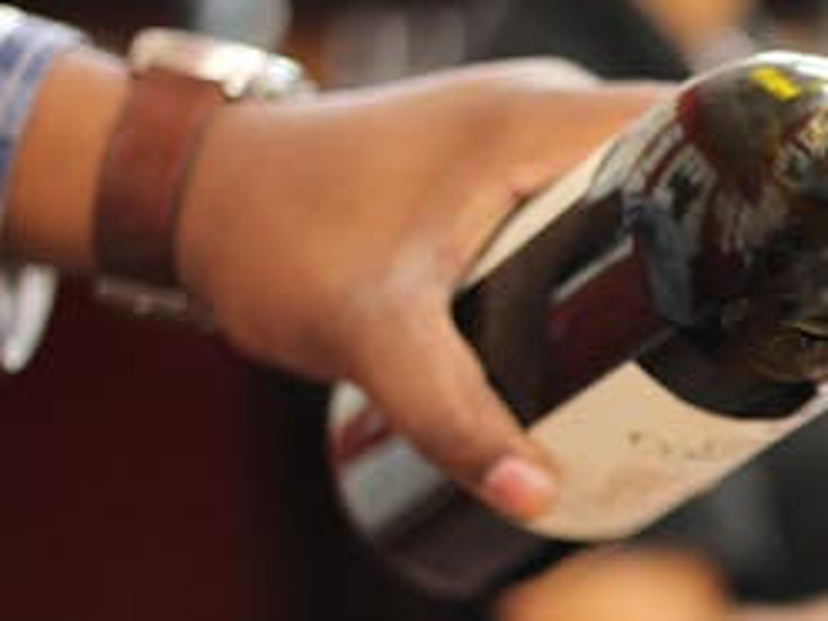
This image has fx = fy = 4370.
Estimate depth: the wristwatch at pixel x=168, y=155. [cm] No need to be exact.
97 centimetres
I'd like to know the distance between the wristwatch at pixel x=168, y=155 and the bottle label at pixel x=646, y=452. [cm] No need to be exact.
15 centimetres
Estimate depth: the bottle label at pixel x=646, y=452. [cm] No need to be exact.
89 centimetres
